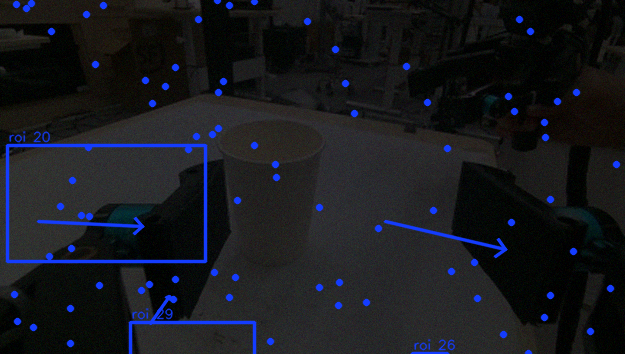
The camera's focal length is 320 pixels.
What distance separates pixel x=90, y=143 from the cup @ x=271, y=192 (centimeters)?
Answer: 34.1 cm
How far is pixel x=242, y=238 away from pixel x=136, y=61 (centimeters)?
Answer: 241.6 cm
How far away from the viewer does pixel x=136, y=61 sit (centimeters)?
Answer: 218.1 cm
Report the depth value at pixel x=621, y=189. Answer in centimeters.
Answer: 170.2 cm
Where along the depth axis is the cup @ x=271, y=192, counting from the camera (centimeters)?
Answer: 19.8 cm
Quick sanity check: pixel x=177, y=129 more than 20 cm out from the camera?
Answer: yes
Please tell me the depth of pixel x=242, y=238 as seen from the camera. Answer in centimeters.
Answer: 23.4 cm
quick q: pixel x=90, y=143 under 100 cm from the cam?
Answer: yes
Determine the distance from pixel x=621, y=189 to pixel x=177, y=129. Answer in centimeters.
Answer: 222.7 cm
